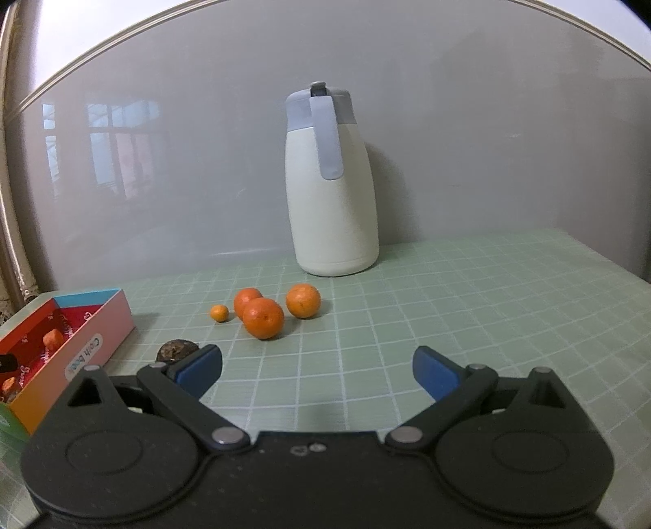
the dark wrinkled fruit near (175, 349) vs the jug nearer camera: The dark wrinkled fruit.
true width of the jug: 11.8 cm.
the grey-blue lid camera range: 35.4 cm.
